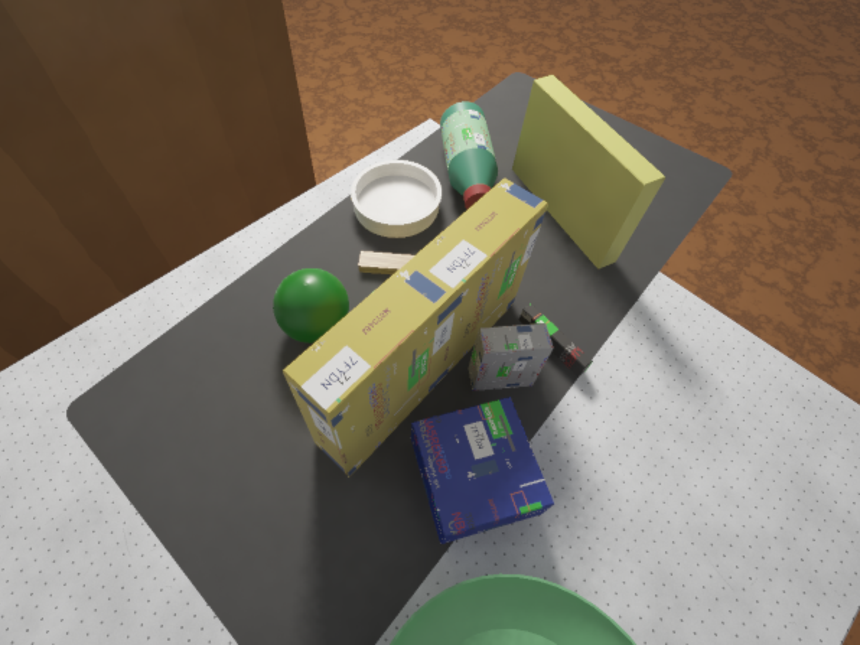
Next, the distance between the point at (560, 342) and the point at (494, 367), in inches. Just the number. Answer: 3.1
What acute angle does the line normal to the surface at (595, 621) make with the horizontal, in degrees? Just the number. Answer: 49
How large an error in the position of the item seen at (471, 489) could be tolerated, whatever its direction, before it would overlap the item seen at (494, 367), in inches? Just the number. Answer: 0.9
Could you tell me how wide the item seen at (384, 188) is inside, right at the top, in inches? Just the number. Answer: 3.5
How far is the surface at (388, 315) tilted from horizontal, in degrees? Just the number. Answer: 0
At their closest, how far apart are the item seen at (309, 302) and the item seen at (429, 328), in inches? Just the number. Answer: 2.0
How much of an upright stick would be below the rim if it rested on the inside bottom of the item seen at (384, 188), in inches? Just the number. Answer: 0.7
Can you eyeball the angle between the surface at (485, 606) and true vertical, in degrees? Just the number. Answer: 60
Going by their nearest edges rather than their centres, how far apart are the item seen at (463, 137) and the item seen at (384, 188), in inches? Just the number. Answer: 0.5
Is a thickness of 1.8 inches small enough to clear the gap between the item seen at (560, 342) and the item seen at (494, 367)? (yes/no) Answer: No.
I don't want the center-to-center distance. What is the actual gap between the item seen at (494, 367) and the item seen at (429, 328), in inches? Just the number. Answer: 0.4
